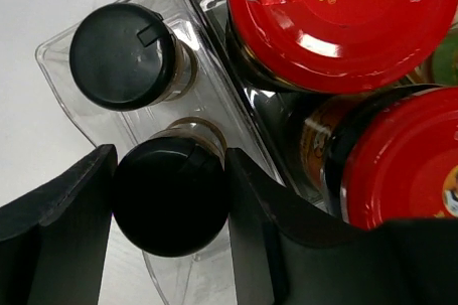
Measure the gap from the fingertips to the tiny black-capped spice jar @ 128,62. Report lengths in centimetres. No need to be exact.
4
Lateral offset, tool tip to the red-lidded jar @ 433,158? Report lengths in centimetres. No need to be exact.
8 to the right
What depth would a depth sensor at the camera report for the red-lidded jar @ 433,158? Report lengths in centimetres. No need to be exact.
11
